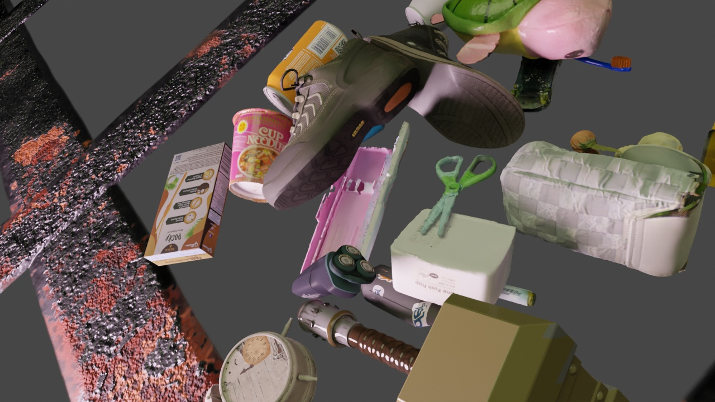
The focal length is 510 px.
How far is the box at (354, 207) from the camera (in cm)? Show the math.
Edge pixels: (406, 122), (300, 272)
True span parallel to the image plane ≈ 22.4 cm
Span in the image = √((406 - 300)² + (272 - 122)²) = 184 px
Depth = focal length × true span / span in the image = 510 × 22.4 / 184 = 62.1 cm
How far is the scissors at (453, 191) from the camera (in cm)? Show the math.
Edge pixels: (485, 155), (421, 233)
True span parallel to the image plane ≈ 11.2 cm
Span in the image = √((485 - 421)² + (233 - 155)²) = 101 px
Depth = focal length × true span / span in the image = 510 × 11.2 / 101 = 56.6 cm
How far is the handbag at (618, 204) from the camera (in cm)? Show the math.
Edge pixels: (499, 178), (711, 178)
True span parallel to the image plane ≈ 20.4 cm
Span in the image = 711 - 499 = 212 px
Depth = focal length × true span / span in the image = 510 × 20.4 / 212 = 49.1 cm
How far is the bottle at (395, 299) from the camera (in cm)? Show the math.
Edge pixels: (374, 268), (438, 313)
True span parallel to the image plane ≈ 8.4 cm
Span in the image = √((438 - 374)² + (313 - 268)²) = 78 px
Depth = focal length × true span / span in the image = 510 × 8.4 / 78 = 54.9 cm
